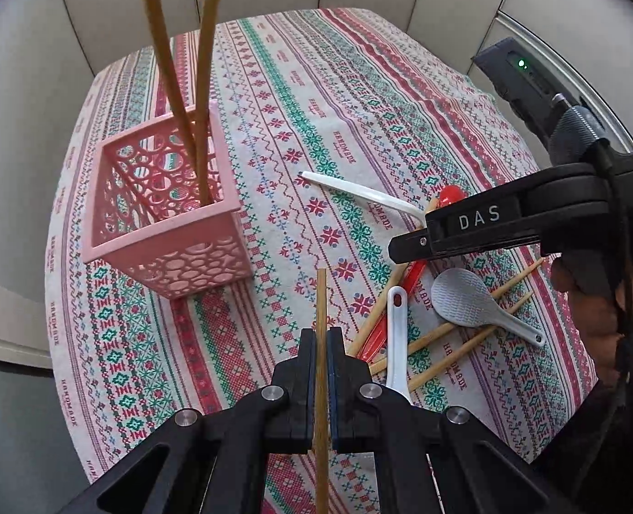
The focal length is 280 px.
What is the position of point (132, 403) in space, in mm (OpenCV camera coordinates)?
(-140, 108, 156)

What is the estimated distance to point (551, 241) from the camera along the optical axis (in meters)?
0.096

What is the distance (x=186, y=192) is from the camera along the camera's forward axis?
0.186 meters

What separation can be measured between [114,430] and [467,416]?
233mm

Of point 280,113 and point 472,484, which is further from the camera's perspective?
point 280,113

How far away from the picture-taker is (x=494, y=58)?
9.0cm

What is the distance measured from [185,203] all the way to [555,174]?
0.733 feet

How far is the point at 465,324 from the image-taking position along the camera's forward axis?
19.0 cm

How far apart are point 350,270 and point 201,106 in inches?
5.90

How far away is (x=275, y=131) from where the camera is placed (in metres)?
0.258

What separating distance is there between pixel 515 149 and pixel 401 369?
32.1 cm

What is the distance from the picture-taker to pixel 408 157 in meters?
0.257

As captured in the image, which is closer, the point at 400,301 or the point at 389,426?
the point at 389,426

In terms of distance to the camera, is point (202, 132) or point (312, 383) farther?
point (202, 132)

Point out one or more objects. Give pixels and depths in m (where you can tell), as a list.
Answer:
- pink cut-out basket [166, 222]: 0.102 m
- thin wooden chopstick [320, 304]
- grey rice paddle [468, 298]: 0.198 m

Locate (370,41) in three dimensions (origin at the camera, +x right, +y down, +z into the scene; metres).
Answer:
(0.088, -0.364, 0.362)

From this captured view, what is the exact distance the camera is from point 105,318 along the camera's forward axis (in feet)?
0.580

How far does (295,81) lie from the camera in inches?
11.78
